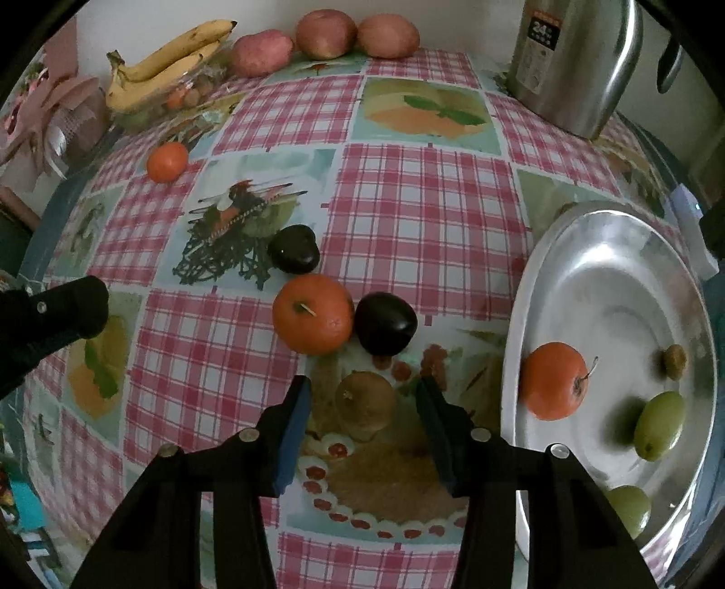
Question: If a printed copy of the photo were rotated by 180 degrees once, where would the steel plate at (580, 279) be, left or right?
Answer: left

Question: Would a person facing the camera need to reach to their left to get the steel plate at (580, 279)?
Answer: yes

